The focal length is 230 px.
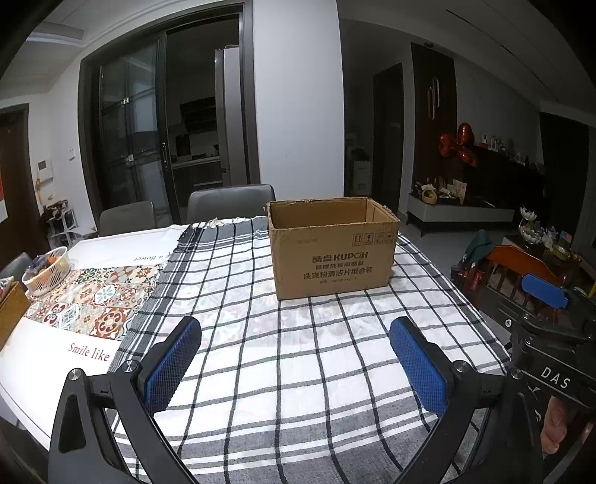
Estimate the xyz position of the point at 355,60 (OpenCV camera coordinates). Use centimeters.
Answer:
(96.2, -308.6, 260.9)

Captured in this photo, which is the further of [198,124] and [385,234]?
[198,124]

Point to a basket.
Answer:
(48, 272)

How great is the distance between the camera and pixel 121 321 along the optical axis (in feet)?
1.22

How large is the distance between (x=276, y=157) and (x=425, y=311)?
54.09 inches

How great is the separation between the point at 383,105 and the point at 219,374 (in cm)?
363.6

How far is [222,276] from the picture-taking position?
519 millimetres

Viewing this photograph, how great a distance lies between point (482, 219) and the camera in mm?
2247

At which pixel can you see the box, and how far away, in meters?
(333,249), 0.392 meters

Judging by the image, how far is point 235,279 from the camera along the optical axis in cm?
50.7

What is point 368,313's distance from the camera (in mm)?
397

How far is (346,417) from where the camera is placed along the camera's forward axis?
23.1 centimetres

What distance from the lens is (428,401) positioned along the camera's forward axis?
0.06m

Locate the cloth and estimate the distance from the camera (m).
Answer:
[282, 357], 0.323 m

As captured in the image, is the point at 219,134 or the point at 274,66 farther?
the point at 219,134

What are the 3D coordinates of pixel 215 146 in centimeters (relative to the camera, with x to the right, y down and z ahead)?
(-132.5, -177.2, 335.8)

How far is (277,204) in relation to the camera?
48.9 centimetres

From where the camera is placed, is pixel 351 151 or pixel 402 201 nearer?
pixel 402 201

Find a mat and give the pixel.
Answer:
[93,298]

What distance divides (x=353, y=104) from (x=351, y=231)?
3.77 meters

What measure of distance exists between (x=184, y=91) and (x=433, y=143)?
144.26 inches
